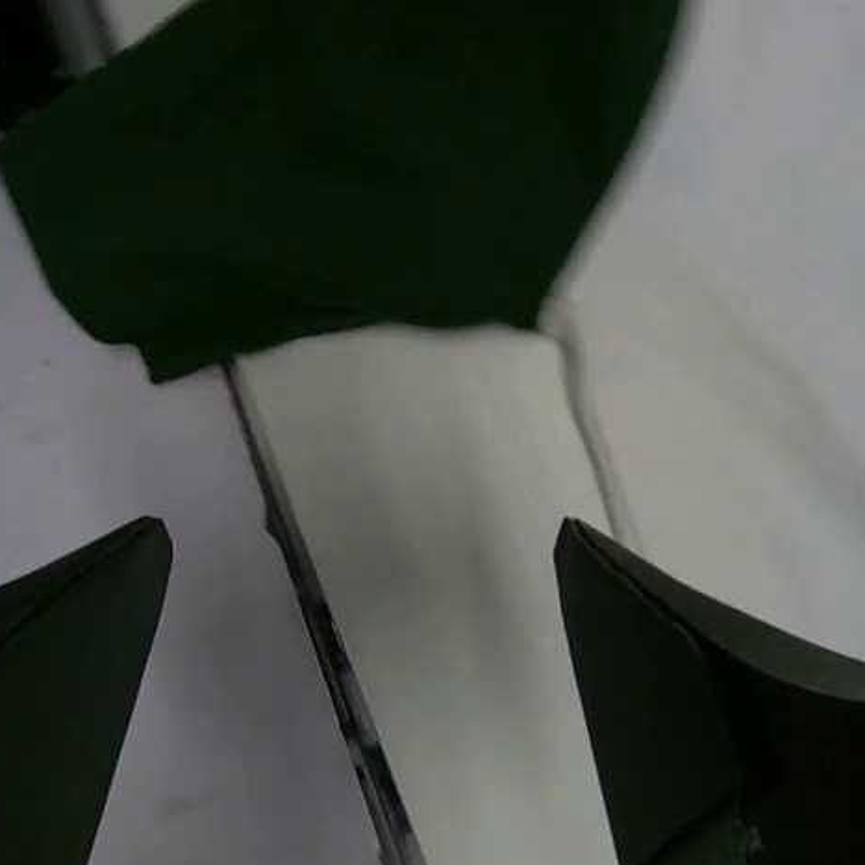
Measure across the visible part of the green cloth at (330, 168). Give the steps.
Actual size ≈ 21.3 cm
Opposite edges: (20, 214), (635, 124)
Apparent size = √((635 − 20)² + (214 − 124)²) = 622 px
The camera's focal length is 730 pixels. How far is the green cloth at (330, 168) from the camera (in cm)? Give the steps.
Depth = focal length × actual size / apparent size = 730 × 21.3 / 622 = 25.0 cm
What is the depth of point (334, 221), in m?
0.242
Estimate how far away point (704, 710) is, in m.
0.081
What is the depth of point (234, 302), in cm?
25.0
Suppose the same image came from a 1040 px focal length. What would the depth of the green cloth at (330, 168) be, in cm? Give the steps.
Depth = focal length × actual size / apparent size = 1040 × 21.3 / 622 = 35.6 cm
